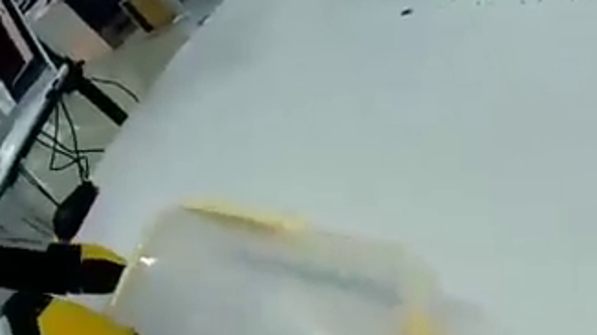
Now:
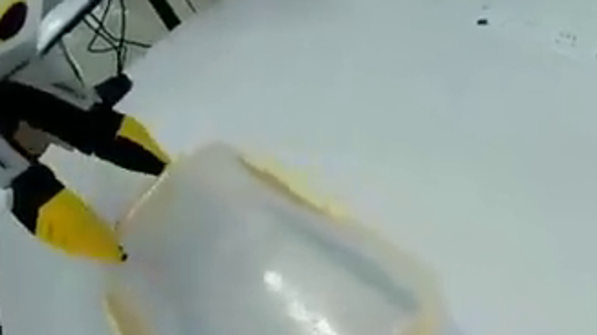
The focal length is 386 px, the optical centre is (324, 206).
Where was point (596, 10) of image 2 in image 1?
out of view
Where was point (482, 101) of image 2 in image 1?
[426, 86]
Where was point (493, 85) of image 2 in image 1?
[432, 67]
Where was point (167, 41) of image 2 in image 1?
[119, 136]
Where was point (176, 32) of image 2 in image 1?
[125, 125]
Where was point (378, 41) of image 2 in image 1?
[310, 68]
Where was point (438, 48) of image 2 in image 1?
[369, 53]
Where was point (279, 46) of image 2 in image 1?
[221, 106]
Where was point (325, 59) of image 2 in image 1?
[266, 103]
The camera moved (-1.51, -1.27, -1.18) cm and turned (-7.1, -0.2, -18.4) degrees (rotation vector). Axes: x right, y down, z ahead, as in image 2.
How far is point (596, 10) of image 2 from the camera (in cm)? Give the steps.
In image 1: out of view, so can't triangulate
Depth ~ 29.5 cm
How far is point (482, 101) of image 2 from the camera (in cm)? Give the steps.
In image 1: (426, 86)
Lens distortion: too large to triangulate
Depth ~ 27.3 cm
